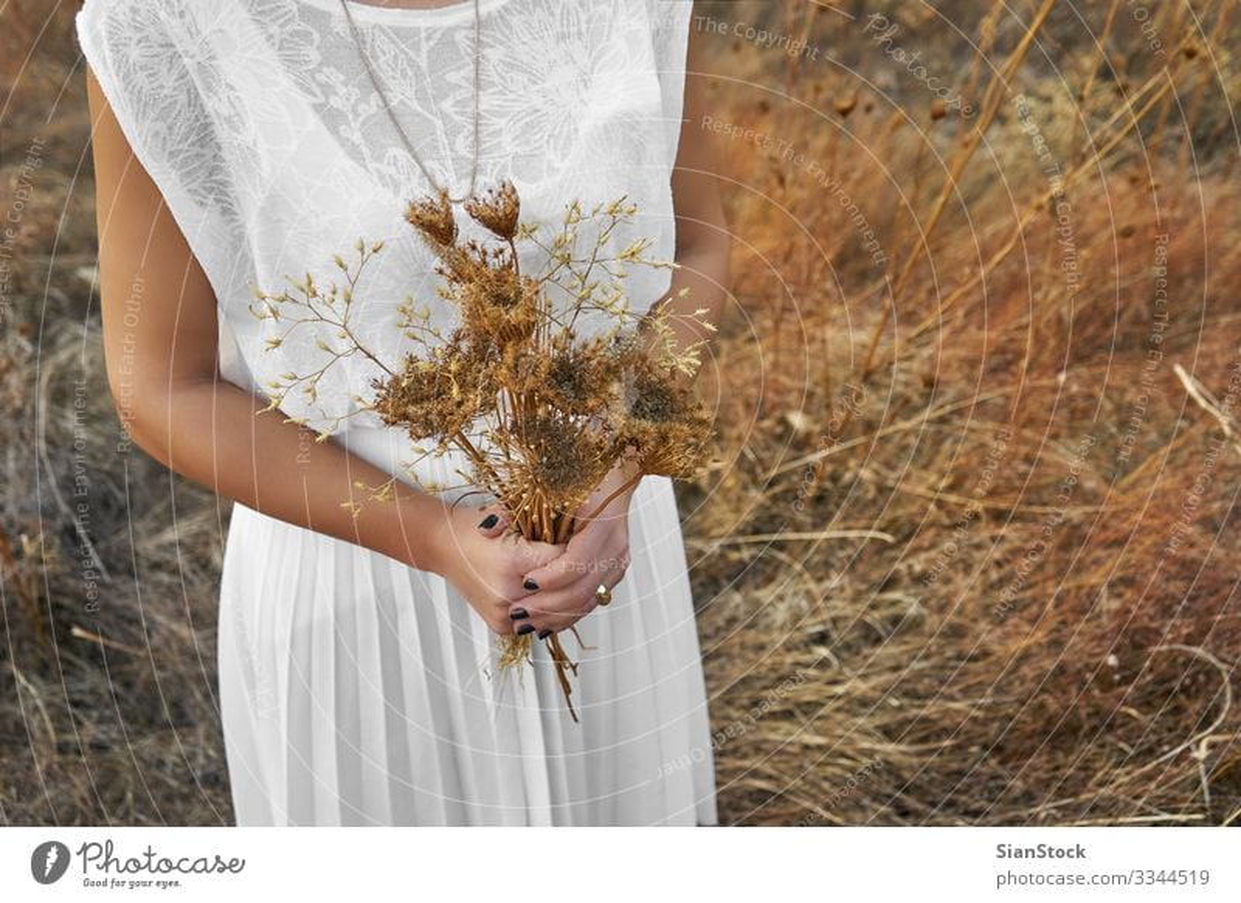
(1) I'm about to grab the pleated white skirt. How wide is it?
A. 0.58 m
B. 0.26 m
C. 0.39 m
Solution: C. 0.39 m
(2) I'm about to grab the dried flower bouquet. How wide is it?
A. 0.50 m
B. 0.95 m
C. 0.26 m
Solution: C. 0.26 m
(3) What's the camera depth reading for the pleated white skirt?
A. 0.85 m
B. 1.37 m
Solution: B. 1.37 m
